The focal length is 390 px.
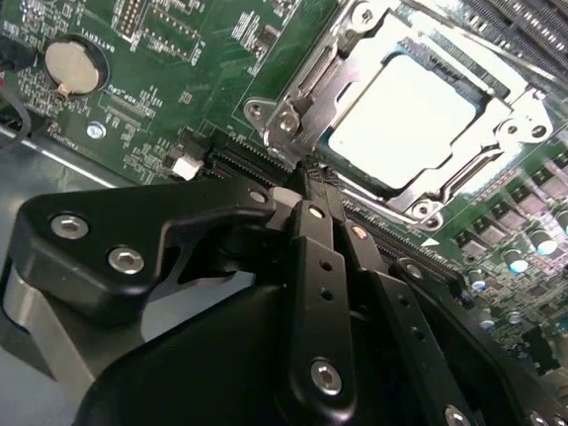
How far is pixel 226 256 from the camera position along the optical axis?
4.21 inches

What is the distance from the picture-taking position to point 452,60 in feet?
0.434

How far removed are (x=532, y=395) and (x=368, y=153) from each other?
0.095 m

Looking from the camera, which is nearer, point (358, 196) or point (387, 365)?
point (387, 365)

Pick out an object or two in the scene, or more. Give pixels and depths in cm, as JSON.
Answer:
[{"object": "lowered cpu cover", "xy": [361, 54], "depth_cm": 13.1}]

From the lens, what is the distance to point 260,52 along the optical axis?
14.0cm

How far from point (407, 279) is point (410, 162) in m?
0.059

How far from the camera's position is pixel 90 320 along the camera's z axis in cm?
6.8

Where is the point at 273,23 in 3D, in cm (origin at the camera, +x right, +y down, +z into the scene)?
(-0.4, -6.6, 13.4)

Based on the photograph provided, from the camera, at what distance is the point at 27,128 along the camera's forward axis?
150 millimetres

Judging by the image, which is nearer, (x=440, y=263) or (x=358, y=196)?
(x=358, y=196)

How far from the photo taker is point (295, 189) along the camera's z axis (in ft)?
0.476

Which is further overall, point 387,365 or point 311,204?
point 311,204

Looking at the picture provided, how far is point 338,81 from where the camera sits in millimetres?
137

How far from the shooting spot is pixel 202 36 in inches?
5.46

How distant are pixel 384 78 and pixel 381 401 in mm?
103

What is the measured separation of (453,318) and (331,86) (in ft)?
0.282

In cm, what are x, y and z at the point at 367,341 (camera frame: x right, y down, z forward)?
(1.8, 2.8, 8.5)
